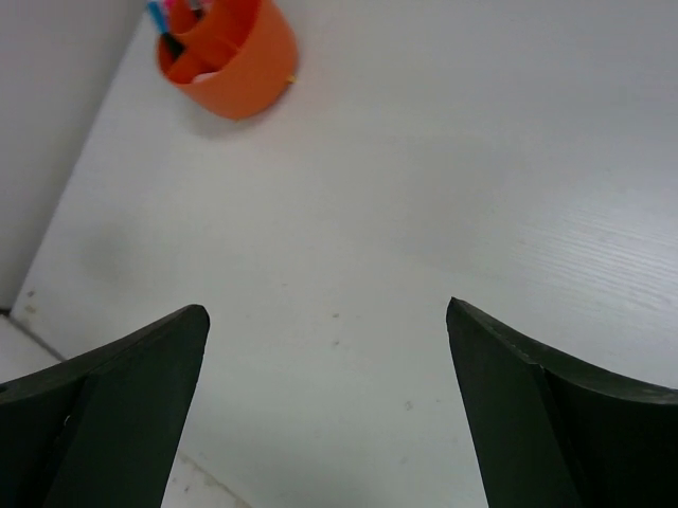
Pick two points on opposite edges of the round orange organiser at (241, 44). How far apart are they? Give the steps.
Real size: about 16.1 cm
Edge pixels: (158, 59), (297, 59)
Size in pixels = 297 - 158 = 139 px
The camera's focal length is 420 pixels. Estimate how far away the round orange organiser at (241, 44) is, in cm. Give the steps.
Distance = focal length * real size / size in pixels = 420 * 16.1 / 139 = 48.6 cm
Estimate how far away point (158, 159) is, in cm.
58.2
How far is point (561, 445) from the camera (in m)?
0.072
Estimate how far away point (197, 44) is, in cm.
43.8
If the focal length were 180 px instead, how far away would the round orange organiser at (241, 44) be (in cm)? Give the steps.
Distance = focal length * real size / size in pixels = 180 * 16.1 / 139 = 20.8 cm
